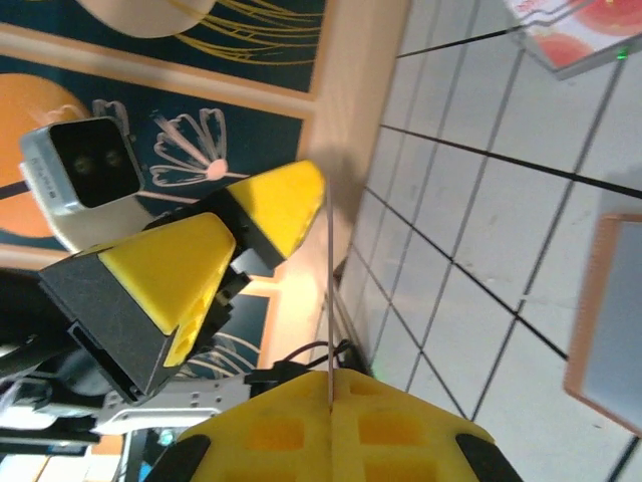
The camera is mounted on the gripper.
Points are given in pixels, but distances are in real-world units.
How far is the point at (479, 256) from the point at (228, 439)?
~30.6 cm.
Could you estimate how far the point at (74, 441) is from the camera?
~41.7 cm.
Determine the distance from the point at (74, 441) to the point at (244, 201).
~36.6 cm.
